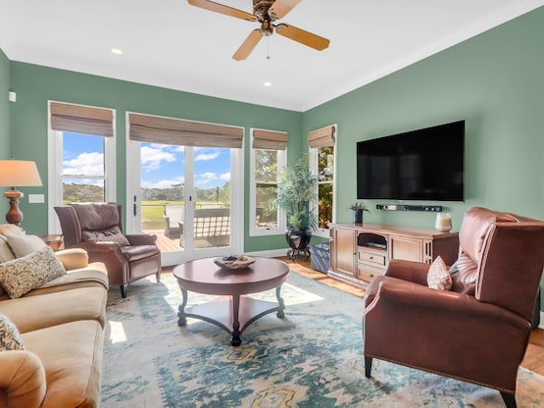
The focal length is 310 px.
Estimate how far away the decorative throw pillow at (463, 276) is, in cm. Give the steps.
Edges: (463, 252), (463, 293)
True span ≈ 24.6 cm
Span in pixels = 293 − 252 = 41 px
Distance from the camera = focal length × true span ÷ span in pixels = 310 × 24.6 ÷ 41 = 186.0 cm
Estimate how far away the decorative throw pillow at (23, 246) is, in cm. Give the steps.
Edges: (8, 245), (47, 245)
True span ≈ 28.5 cm
Span in pixels = 47 − 8 = 39 px
Distance from the camera = focal length × true span ÷ span in pixels = 310 × 28.5 ÷ 39 = 226.5 cm
